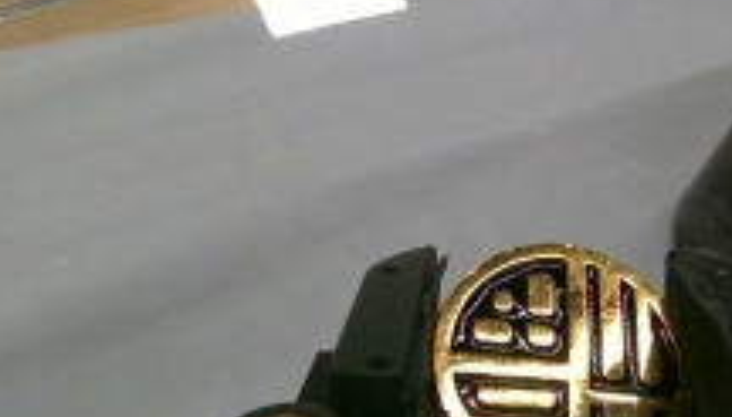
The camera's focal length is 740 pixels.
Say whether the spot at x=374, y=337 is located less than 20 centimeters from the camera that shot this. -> yes
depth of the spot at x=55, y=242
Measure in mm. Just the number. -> 246
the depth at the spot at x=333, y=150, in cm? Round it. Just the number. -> 27
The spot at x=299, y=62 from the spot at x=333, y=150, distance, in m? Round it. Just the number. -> 0.04
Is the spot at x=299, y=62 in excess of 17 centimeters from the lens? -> yes
